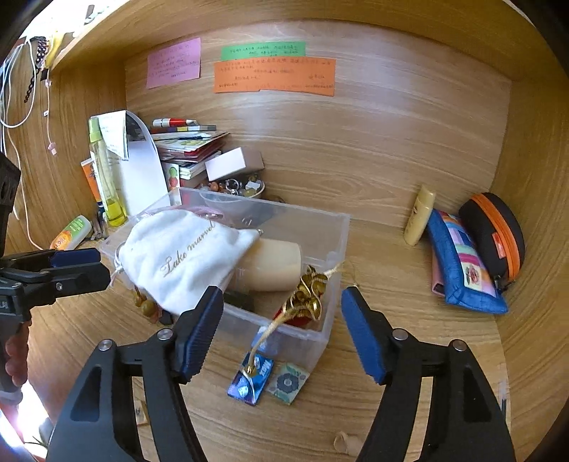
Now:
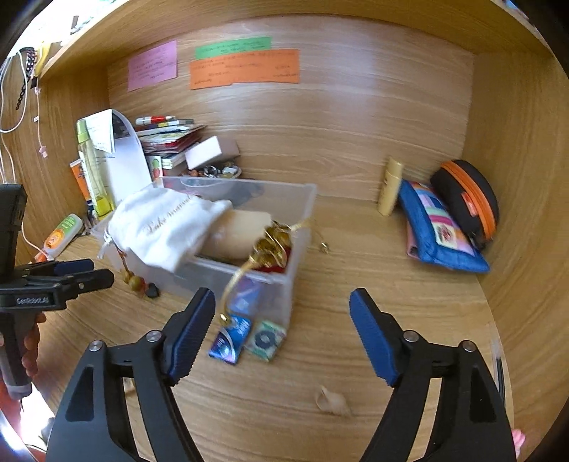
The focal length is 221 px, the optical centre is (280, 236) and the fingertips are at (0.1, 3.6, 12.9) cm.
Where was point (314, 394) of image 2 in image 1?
[332, 437]
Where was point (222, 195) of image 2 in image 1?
[244, 212]
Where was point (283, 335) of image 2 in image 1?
[306, 378]
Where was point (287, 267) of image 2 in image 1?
[323, 321]
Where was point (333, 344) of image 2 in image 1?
[354, 387]
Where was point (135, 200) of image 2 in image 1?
[150, 226]
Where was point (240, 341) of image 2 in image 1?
[261, 383]
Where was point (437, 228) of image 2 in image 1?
[465, 269]
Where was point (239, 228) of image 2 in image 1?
[266, 261]
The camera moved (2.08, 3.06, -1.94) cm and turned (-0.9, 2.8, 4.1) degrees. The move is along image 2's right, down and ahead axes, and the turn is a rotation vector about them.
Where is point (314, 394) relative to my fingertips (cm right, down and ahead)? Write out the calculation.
Same point in image 1: (332, 437)
Lens distortion: too large to triangulate
Depth by eye ≈ 14.5 cm
Right of the camera ≈ 2.8 cm
Down from the camera ≈ 13.0 cm
Offset = (right, down, depth) − fingertips = (2.8, 13.0, 14.5) − (0.1, 3.6, 12.9) = (2.7, 9.4, 1.6) cm
Between the fingers? no
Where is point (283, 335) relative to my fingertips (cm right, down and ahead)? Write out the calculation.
Same point in image 1: (306, 378)
Lens distortion: too large to triangulate
Depth by eye ≈ 18.6 cm
Right of the camera ≈ 0.2 cm
Down from the camera ≈ 9.0 cm
Offset = (right, down, depth) − fingertips = (0.2, 9.0, 18.6) − (0.1, 3.6, 12.9) = (0.1, 5.4, 5.7) cm
Between the fingers? no
